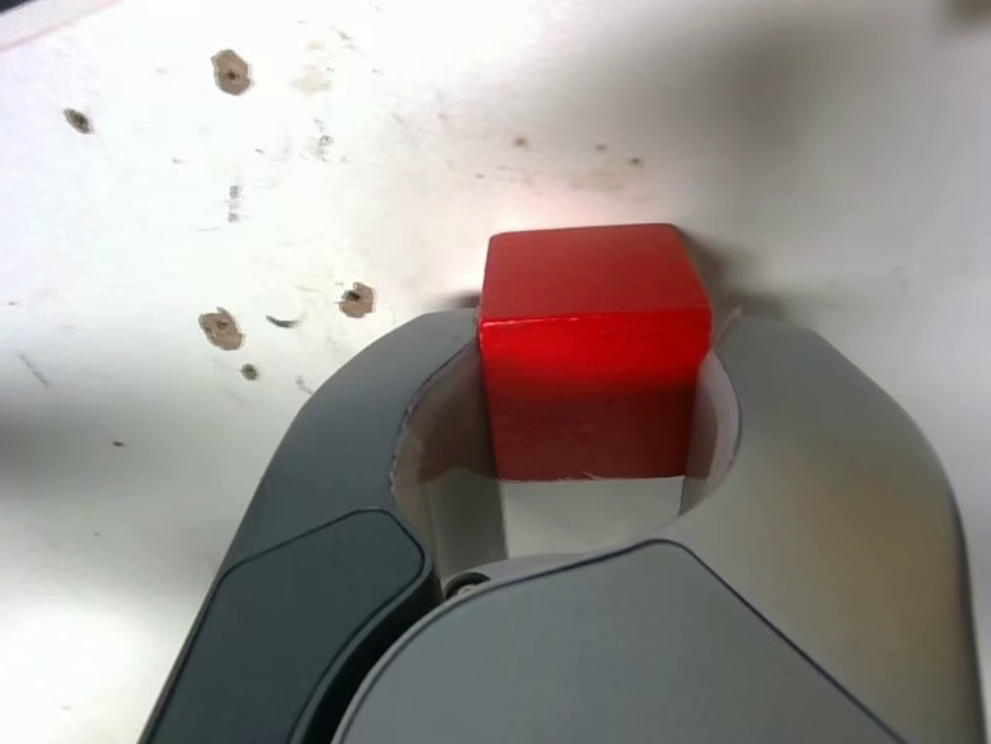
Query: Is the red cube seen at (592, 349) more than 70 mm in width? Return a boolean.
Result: false
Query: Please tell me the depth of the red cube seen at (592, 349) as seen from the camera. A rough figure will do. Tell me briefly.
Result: The depth of the red cube seen at (592, 349) is 0.10 m.
